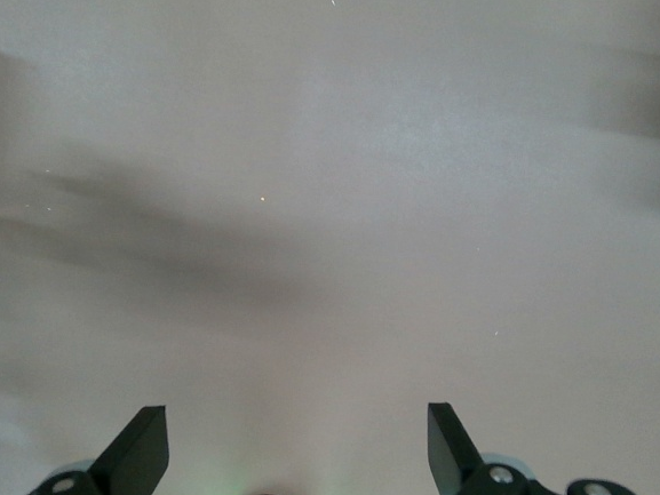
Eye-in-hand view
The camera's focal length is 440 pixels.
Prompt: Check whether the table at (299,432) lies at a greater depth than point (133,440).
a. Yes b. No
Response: a. Yes

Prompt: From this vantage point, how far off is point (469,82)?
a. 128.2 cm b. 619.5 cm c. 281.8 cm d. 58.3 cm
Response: d. 58.3 cm

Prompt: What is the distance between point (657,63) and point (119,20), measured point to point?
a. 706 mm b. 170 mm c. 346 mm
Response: a. 706 mm

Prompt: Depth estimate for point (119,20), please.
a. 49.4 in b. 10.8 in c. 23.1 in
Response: c. 23.1 in

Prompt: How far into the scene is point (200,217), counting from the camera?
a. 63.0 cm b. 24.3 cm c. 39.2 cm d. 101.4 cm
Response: a. 63.0 cm

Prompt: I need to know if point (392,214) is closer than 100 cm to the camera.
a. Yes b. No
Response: a. Yes

